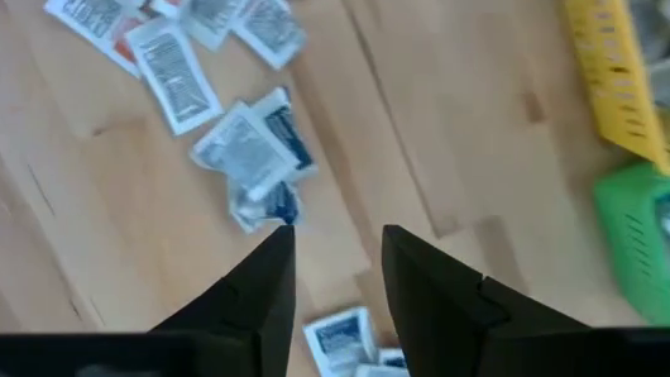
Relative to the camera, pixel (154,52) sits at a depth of 22.6 centimetres.
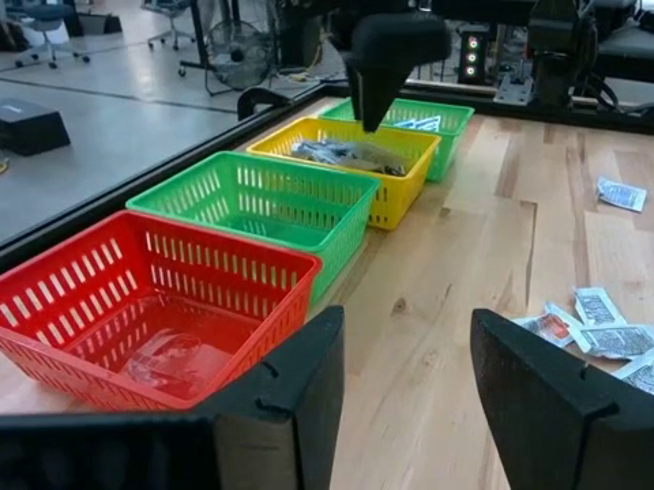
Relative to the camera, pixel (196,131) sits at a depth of 304.6 centimetres.
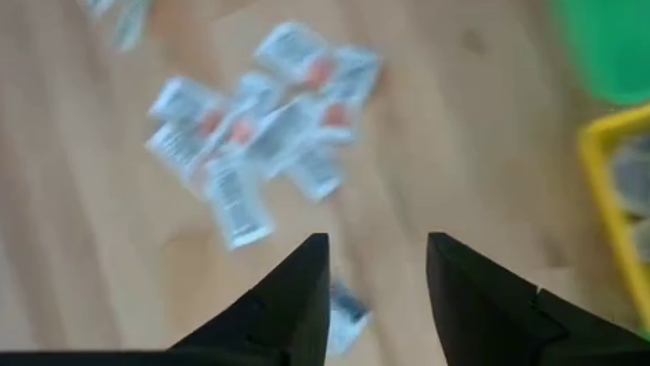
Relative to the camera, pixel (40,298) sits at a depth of 35.2 centimetres.
